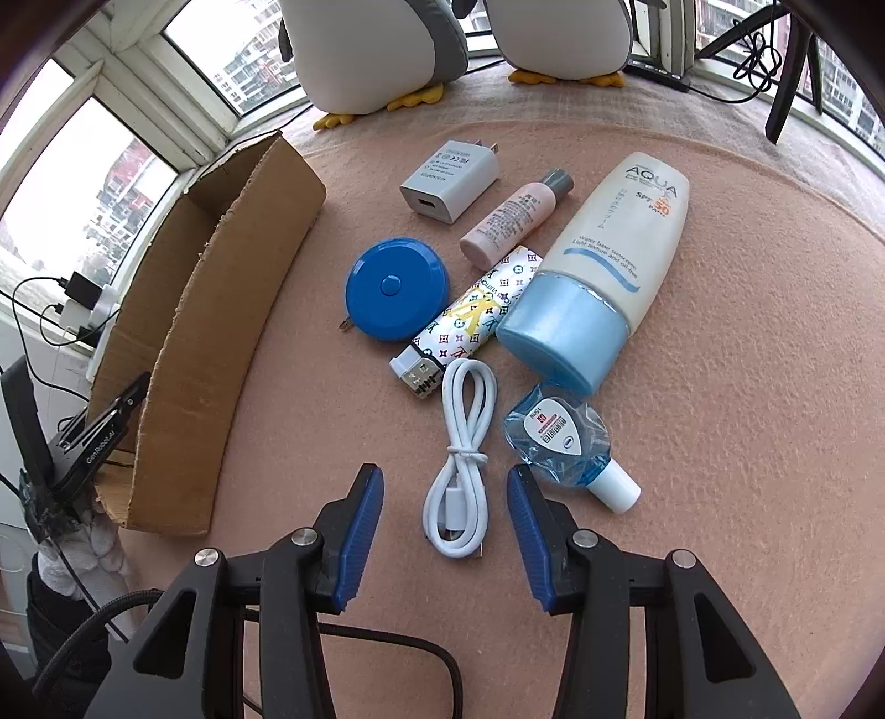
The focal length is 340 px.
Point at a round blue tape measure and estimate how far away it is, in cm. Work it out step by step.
Location: (397, 283)
Opposite edges: (356, 325), (435, 252)
Size in pixels = √((435 - 356)² + (325 - 252)²) = 108 px
Actual size ≈ 4.9 cm
Distance from the camera = focal length × actual size / size in pixels = 340 × 4.9 / 108 = 15.4 cm
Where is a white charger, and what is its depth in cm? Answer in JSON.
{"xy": [459, 171], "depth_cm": 15.5}
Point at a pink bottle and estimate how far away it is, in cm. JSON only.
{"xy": [530, 206], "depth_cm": 14.0}
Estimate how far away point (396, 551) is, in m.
0.130
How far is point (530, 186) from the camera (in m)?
0.144
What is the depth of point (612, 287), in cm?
10.7
